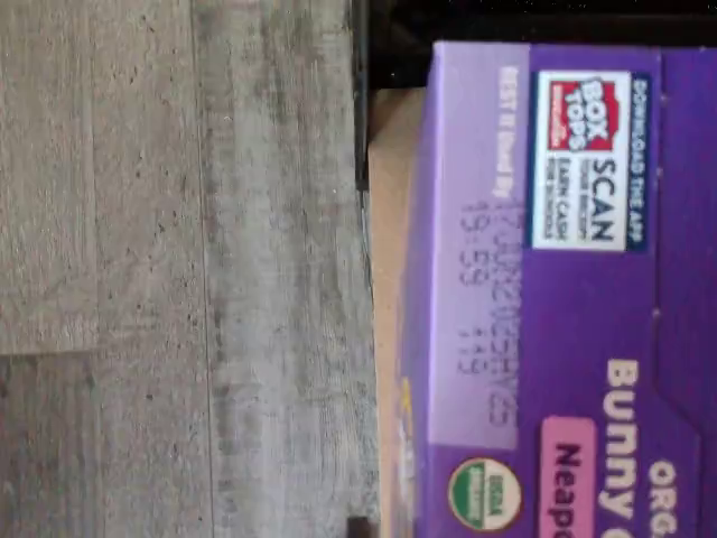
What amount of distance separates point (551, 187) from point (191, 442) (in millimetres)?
309

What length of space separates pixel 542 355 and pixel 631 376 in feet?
0.040

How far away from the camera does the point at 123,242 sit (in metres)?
0.365

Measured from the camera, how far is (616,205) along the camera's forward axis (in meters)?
0.093

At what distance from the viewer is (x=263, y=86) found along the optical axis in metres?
0.371

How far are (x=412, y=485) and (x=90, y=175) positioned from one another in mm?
314

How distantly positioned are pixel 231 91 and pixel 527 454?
320 millimetres

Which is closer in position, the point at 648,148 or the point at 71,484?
the point at 648,148

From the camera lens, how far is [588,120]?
9.3 centimetres

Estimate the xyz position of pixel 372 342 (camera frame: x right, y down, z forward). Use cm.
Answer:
(0.2, 3.3, 36.6)

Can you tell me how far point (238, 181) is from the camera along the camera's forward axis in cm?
36.8

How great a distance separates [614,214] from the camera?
9.3 centimetres

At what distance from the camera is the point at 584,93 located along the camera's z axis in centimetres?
9.4

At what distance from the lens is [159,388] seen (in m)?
0.362

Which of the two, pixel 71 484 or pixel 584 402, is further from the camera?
pixel 71 484

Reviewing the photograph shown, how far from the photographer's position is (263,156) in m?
0.369

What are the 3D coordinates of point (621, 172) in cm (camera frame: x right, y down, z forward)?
(3.5, -1.5, 9.3)

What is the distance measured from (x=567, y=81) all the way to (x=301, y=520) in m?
0.315

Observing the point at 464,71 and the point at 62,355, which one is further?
the point at 62,355

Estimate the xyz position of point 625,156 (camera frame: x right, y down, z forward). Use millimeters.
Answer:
(35, -17, 93)

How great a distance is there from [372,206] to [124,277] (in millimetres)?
151
